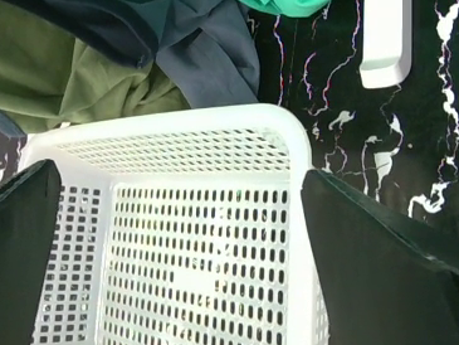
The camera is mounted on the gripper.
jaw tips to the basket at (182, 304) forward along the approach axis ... 0.08 m
